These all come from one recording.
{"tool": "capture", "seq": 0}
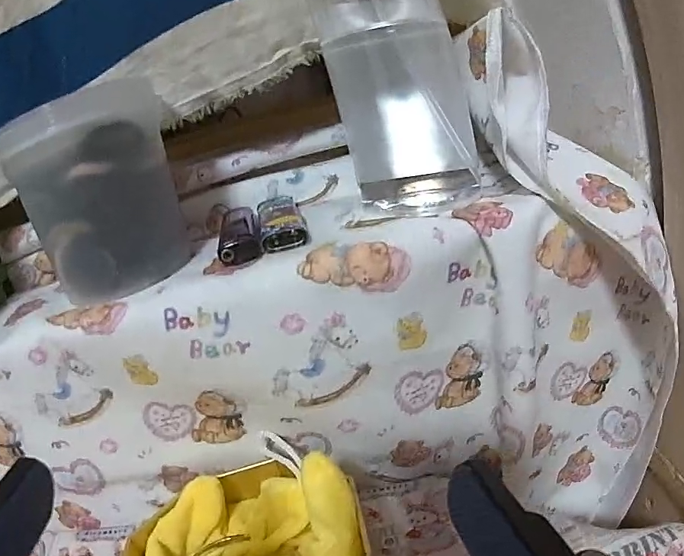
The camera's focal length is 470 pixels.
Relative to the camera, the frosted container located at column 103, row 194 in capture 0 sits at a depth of 0.20 metres.
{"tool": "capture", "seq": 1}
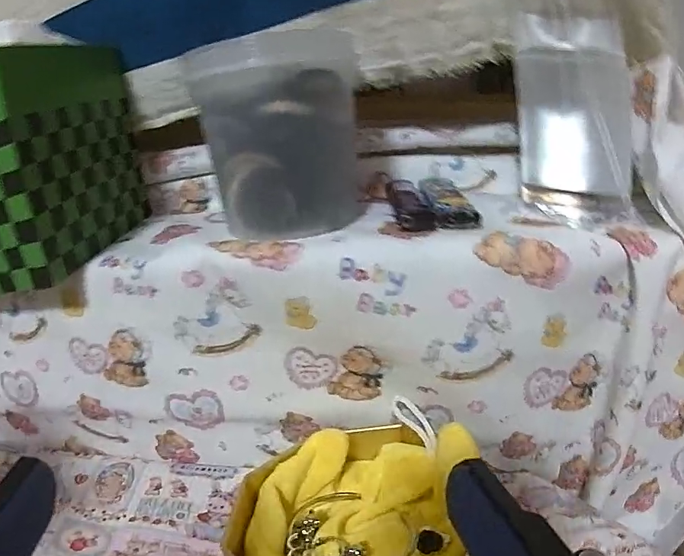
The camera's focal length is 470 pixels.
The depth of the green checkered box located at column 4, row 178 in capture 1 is 0.18 metres.
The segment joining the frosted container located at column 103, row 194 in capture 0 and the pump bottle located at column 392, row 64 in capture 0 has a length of 0.16 metres.
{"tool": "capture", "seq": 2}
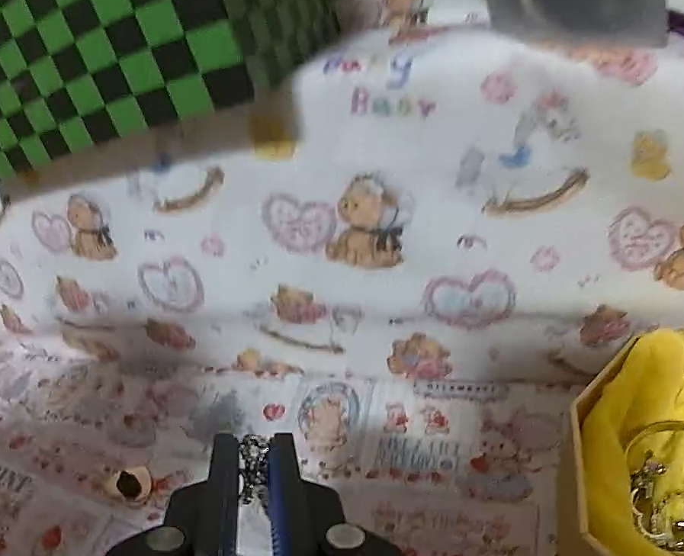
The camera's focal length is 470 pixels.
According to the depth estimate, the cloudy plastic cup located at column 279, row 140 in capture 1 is 0.22 metres from the camera.
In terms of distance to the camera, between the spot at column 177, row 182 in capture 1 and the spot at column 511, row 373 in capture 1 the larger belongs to the spot at column 177, row 182 in capture 1.
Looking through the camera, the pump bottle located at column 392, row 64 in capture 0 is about 0.23 metres away.
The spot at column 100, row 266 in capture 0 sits 0.21 metres from the camera.
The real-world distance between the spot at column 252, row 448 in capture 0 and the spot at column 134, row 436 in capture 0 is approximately 0.06 metres.
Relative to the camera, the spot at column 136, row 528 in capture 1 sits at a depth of 0.22 metres.
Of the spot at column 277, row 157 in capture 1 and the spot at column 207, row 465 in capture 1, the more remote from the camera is the spot at column 207, row 465 in capture 1.
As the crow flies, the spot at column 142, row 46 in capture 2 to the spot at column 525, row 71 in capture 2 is 0.12 metres.
